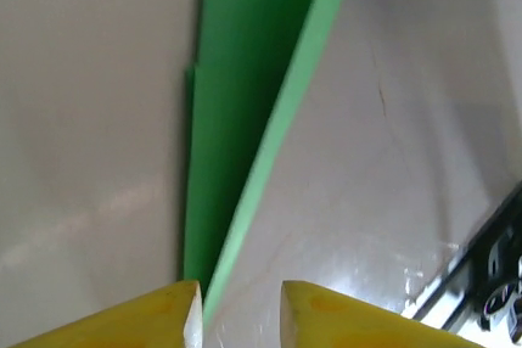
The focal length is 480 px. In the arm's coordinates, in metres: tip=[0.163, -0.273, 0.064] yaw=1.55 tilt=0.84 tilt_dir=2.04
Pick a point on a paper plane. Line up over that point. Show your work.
Paper plane: at (269, 43)
Where the gripper would land: (110, 244)
Gap right in the picture ≈ 0.058 m
Gap up in the picture ≈ 0.056 m
Picture right, in the arm's axes = (cos(yaw), sin(yaw)) = (cos(1.55), sin(1.55)) = (0.021, 1.000)
Picture up, in the arm's axes = (-sin(yaw), cos(yaw)) = (-1.000, 0.021)
Move = gap right * picture right + gap up * picture up = 0.058 * (0.021, 1.000) + 0.056 * (-1.000, 0.021) = (-0.055, 0.059) m
Goal = tip + move = (0.163, -0.273) + (-0.055, 0.059) = (0.108, -0.214) m
Distance to move = sqrt((-0.055)^2 + 0.059^2) = 0.081 m
Lined up to begin with (within 0.02 m)? 0.081 >= 0.02, so no
